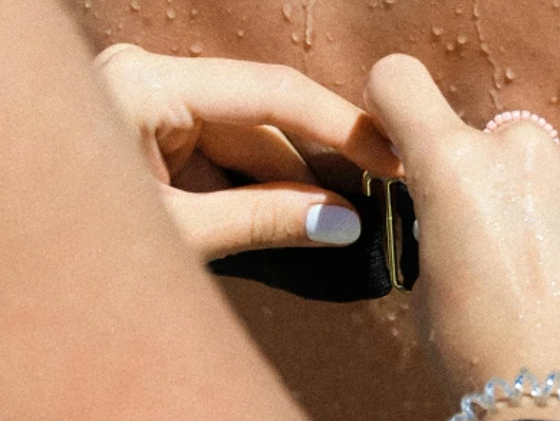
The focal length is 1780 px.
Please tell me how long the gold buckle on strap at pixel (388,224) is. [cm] 3.1 centimetres
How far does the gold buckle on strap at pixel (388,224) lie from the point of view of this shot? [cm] 48.3 centimetres
